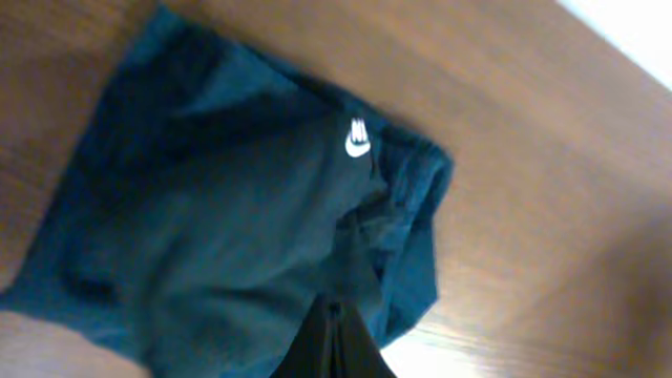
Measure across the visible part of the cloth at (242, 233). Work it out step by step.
Real size ~ 31.0 cm
Edges: (74, 154), (420, 317)
Apparent size = sqrt((420 - 74)**2 + (317 - 154)**2) = 382 px
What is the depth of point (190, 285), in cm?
24.1
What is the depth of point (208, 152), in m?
0.247
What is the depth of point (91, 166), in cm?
24.1
